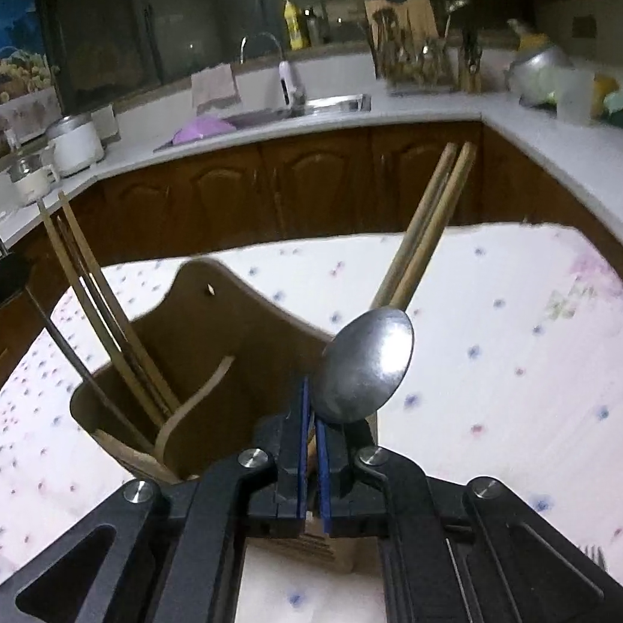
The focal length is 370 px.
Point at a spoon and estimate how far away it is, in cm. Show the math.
Location: (366, 360)
Edges: (344, 423), (383, 307)
Size in the image = √((383 − 344)² + (423 − 307)²) = 122 px
Actual size ≈ 3.2 cm
Depth = focal length × actual size / size in the image = 370 × 3.2 / 122 = 9.7 cm
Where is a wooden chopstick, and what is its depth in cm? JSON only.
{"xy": [146, 363], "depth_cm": 19.7}
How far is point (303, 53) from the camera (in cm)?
136.7
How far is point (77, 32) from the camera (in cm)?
148.4
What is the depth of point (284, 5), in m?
1.371
